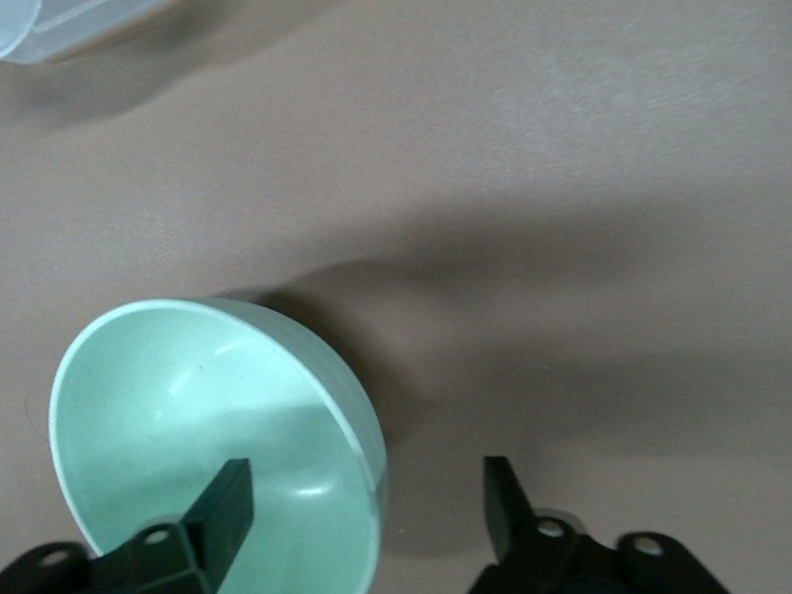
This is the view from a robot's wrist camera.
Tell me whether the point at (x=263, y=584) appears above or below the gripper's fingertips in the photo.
The point at (x=263, y=584) appears below the gripper's fingertips in the photo.
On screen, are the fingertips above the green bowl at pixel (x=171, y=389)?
No.
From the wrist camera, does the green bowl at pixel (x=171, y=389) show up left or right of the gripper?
Left, as far as I can tell.
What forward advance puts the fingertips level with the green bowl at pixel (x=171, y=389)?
52 mm in the pointing direction.
